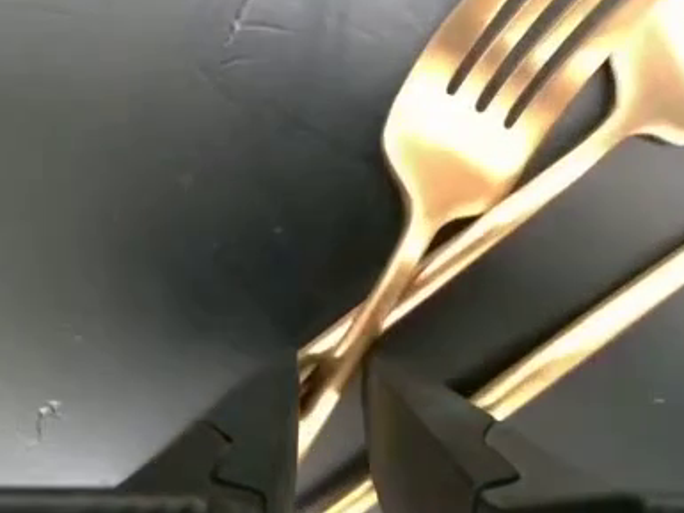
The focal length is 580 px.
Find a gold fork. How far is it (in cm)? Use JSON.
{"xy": [461, 146], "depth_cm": 10.3}
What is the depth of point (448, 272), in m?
0.111
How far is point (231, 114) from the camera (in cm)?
10.9
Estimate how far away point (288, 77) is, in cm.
10.6
